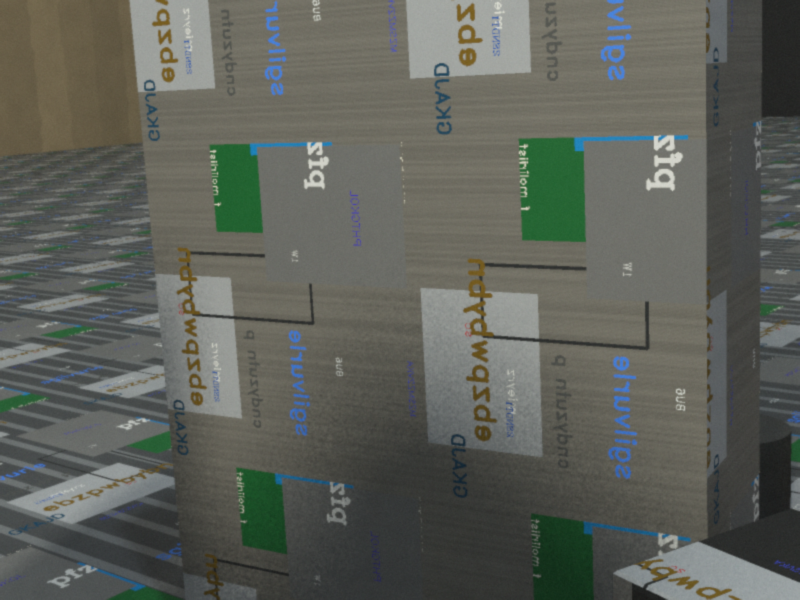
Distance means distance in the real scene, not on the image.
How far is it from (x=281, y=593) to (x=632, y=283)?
0.17 m

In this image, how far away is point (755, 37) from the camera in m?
0.34

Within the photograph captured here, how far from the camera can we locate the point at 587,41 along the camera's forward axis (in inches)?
12.15

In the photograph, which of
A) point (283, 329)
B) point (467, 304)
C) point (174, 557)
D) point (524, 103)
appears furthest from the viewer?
point (174, 557)

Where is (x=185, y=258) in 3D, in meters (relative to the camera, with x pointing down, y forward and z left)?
(-0.014, 0.393, 0.072)

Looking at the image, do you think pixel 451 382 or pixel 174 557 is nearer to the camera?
pixel 451 382

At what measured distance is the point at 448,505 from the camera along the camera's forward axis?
0.36 meters

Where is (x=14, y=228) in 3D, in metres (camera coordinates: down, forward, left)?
(-0.108, 1.772, 0.583)

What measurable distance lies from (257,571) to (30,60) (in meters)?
3.79

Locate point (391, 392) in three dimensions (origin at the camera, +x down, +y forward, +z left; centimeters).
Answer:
(2.9, 36.1, 0.3)

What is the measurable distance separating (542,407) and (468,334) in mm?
30

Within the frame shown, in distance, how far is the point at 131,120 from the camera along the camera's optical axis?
4.24m

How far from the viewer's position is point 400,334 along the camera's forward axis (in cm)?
35.6

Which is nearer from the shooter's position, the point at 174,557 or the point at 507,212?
the point at 507,212

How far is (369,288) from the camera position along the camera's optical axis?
35.8 centimetres

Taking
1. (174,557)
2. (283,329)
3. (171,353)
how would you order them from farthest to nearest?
(174,557) > (171,353) > (283,329)

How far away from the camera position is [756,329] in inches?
13.94

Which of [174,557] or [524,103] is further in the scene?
[174,557]

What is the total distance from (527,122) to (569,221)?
3.0 centimetres

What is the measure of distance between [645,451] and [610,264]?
0.05 meters

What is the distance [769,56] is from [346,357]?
142.68 inches

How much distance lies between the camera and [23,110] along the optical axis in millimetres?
3893

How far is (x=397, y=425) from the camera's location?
363 mm
